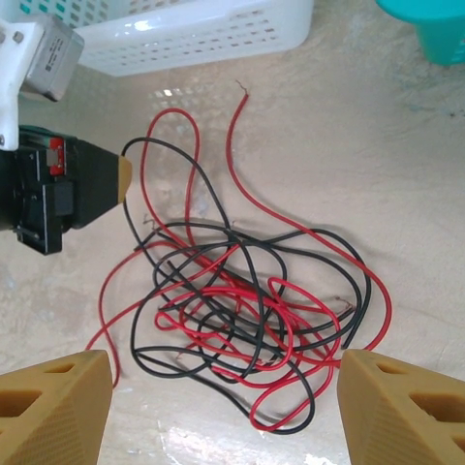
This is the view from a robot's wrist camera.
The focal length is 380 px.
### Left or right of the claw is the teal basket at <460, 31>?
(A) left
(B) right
B

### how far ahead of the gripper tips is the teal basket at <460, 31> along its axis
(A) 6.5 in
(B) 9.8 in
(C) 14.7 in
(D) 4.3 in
A

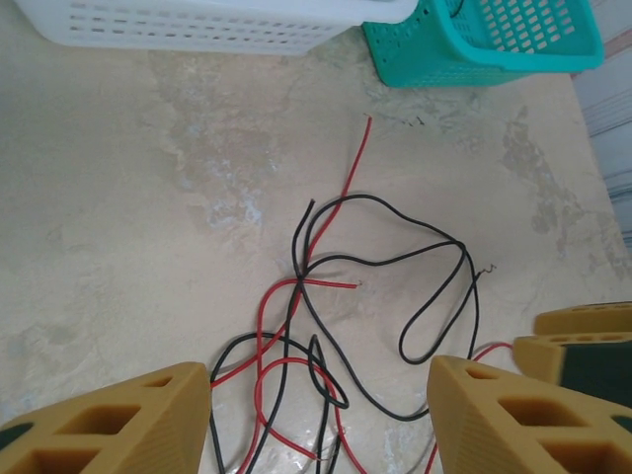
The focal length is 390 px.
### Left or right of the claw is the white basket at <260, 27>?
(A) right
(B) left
B

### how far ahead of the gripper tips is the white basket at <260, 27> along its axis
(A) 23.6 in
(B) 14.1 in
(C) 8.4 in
C

